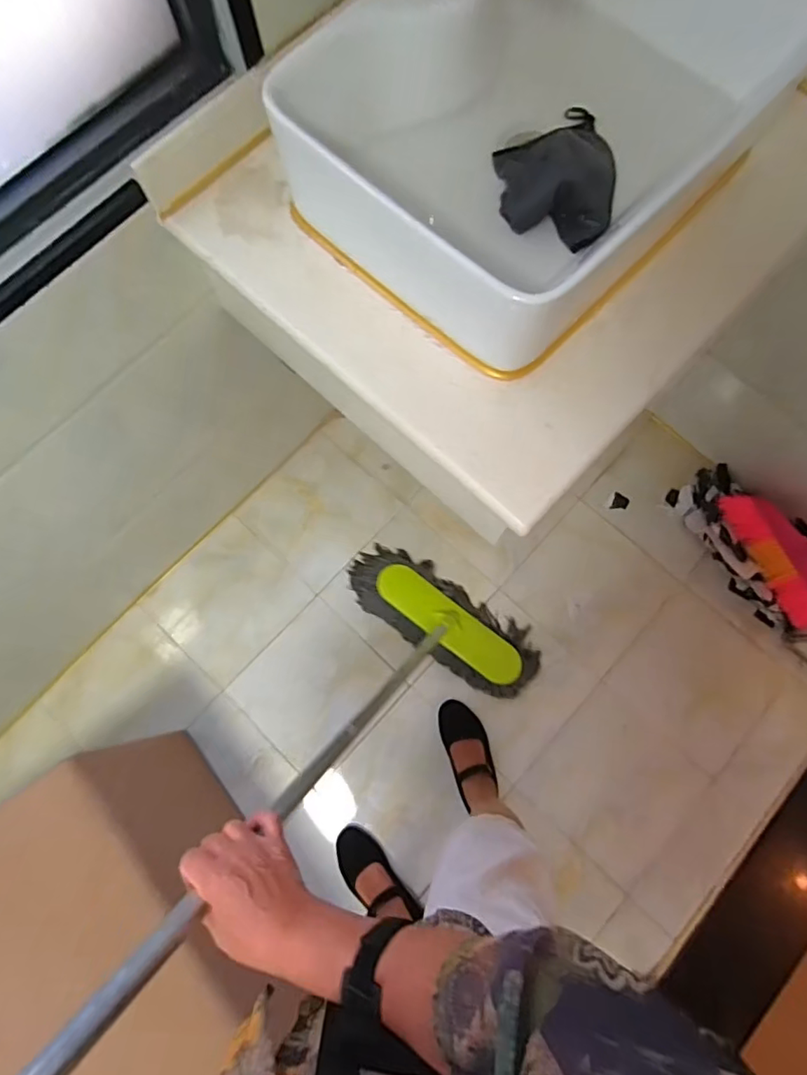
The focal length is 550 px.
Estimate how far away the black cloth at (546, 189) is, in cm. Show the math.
Endpoints: (573, 107), (574, 254)
Actual size ~ 15.9 cm
Size in the image = sqrt((574 - 573)**2 + (254 - 107)**2) = 147 px
Depth = focal length * actual size / size in the image = 550 * 15.9 / 147 = 59.5 cm
